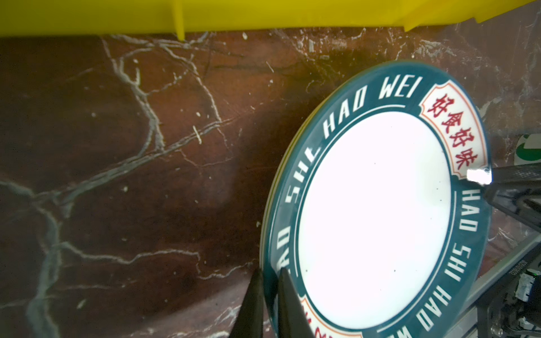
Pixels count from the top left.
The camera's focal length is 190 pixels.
In this photo, of the spot at 399,79 and the spot at 137,105, the more distant one is the spot at 399,79.
The spot at 83,132 lies at roughly 84 mm from the camera.
The estimated distance from the spot at 426,118 to the spot at 331,78 is 75 mm.
From the look of it, the spot at 331,78 is 131 mm from the camera.
